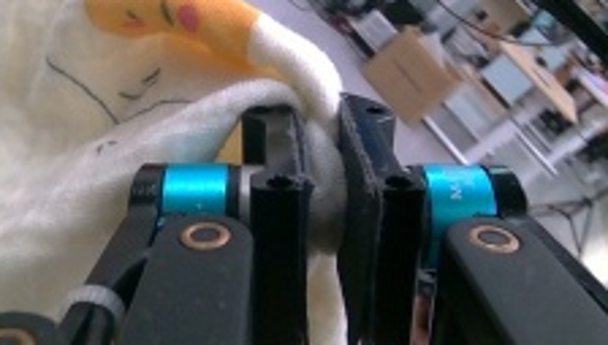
[request] Point (484, 202) and point (324, 82): which one is nearer to the camera? Use a full sentence.
[reply] When point (484, 202) and point (324, 82) are compared by distance to the camera, the closer is point (484, 202).
[request] Distance to point (441, 101) exceeds distance to point (264, 44) by how much? A rough figure will do. Use a full sentence.
[reply] With point (264, 44) set to zero depth, point (441, 101) sits at 3187 mm.
[request] Who is nearer to the camera, point (587, 226) or point (381, 259)? Use a full sentence.
[reply] In this photo, of point (587, 226) and point (381, 259), the one closer to the camera is point (381, 259).
[request] Could you estimate how far point (112, 273) is from the camera? A rough figure will do. Use a full sentence.
[reply] The camera is separated from point (112, 273) by 68 mm.
